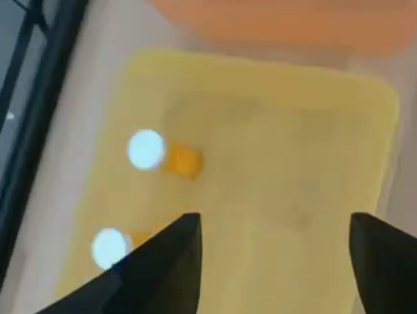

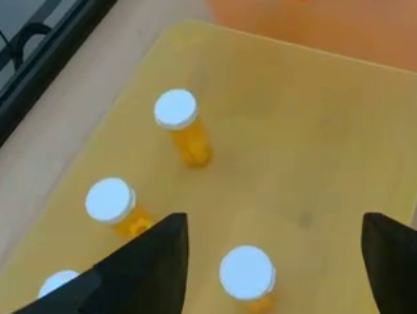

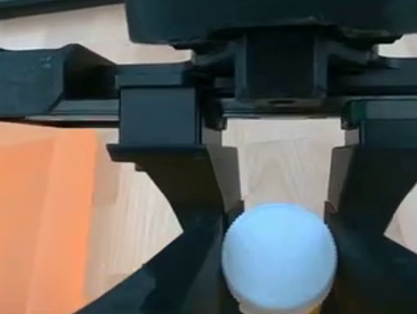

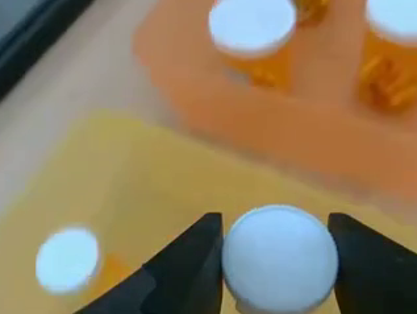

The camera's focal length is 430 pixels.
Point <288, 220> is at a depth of 0.097 m.
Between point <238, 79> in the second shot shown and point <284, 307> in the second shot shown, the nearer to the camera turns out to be point <284, 307> in the second shot shown.
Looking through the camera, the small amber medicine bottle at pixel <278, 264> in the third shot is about 0.092 m away.
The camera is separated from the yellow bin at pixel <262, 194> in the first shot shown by 0.304 m.
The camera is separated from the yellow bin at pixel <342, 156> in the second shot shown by 0.294 m.
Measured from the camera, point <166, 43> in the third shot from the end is 0.315 m away.
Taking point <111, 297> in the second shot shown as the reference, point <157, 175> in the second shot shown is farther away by 0.250 m.
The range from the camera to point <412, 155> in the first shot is 0.267 m.
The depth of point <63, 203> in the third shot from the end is 0.319 m.
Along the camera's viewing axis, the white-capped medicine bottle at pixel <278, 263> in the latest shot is 0.092 m out.
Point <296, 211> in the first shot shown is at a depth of 0.292 m.
